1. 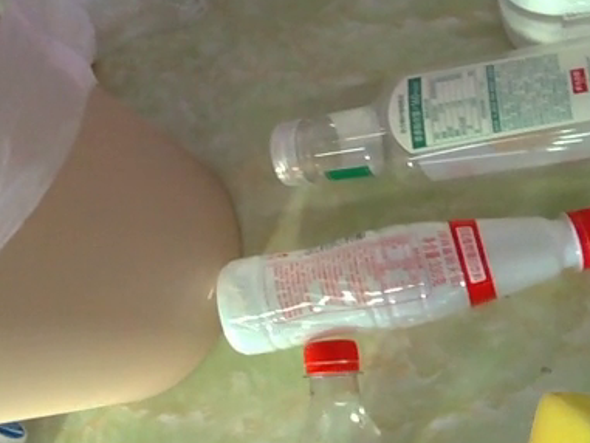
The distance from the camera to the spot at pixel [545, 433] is 0.094 metres.
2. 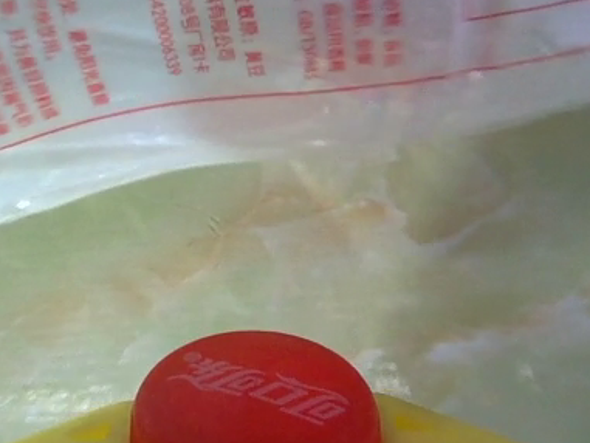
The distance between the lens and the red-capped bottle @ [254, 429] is 0.071 metres.
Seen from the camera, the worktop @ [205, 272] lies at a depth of 0.128 metres.
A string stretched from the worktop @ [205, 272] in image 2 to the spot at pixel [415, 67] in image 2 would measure 0.075 metres.
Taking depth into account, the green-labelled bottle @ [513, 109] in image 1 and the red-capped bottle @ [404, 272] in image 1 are 0.095 metres apart.
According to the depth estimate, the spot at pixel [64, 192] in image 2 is 0.076 metres from the camera.
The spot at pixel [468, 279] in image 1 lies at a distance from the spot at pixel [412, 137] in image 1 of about 0.077 metres.
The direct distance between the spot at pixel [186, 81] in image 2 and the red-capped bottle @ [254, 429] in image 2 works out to 0.041 metres.
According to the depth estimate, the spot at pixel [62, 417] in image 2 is 0.138 metres from the camera.
